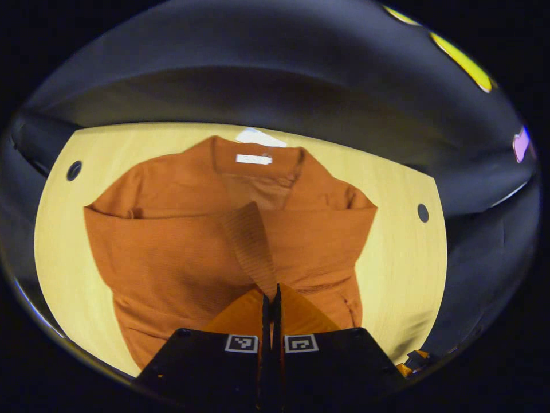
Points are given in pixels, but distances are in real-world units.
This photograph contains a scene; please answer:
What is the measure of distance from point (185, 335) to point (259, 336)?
0.037 meters

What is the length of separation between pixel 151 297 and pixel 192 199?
0.154 metres

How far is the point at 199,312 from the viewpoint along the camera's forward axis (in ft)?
0.547

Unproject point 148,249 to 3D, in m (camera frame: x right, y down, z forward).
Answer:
(-0.157, 0.059, 0.181)

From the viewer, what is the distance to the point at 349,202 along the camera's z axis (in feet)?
0.904

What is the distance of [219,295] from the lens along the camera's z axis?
0.587 ft

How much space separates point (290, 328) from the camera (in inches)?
3.06

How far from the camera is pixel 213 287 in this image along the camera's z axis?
18.1cm

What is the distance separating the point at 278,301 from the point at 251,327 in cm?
3.6

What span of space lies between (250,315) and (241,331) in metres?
0.019

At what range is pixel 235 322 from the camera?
0.082 meters

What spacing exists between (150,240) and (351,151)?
0.366m

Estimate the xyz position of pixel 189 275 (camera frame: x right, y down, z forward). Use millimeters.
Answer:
(-99, 89, 181)

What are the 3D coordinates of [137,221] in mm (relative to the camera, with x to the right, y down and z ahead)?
(-180, 22, 191)

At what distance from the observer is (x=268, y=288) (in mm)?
130

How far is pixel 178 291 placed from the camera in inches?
6.72

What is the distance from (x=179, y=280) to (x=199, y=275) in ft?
0.089

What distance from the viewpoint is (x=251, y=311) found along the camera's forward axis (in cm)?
9.7
